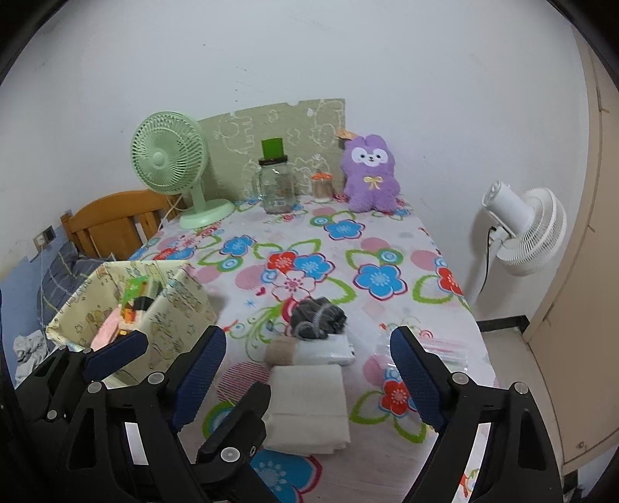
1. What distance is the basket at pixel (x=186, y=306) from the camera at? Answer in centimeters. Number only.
23.8
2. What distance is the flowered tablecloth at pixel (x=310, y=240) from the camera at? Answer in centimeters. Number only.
46.1
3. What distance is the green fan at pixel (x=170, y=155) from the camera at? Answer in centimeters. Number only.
43.2
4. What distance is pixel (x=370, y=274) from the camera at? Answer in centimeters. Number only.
35.6
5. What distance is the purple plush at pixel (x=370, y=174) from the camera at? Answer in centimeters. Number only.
52.0
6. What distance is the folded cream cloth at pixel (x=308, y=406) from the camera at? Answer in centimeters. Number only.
18.3
